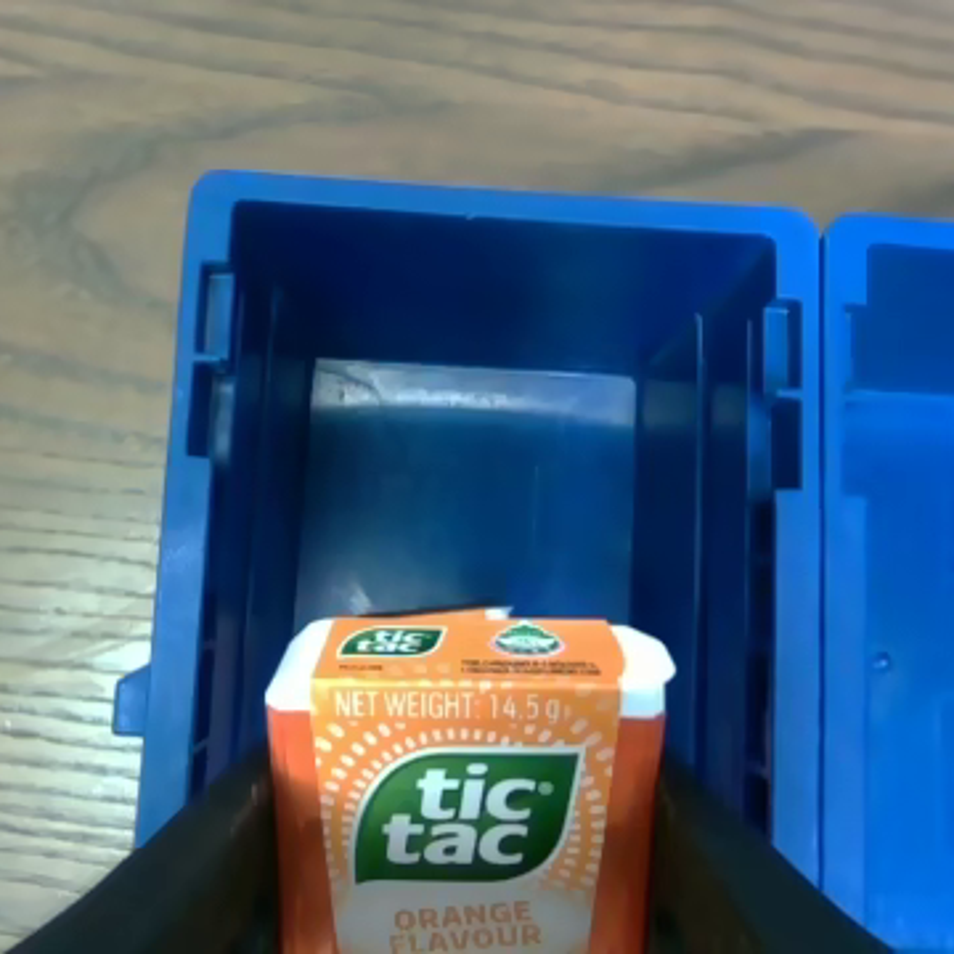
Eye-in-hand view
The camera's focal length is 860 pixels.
1. For the shortest reach from an image edge to the blue tray near (920,480), should the arm enter from the left or right edge?
right
2. If something struck the blue tray near (920,480) on its left as seen in the photo, would the blue tray near (920,480) move toward the middle or the edge of the frame?
the edge
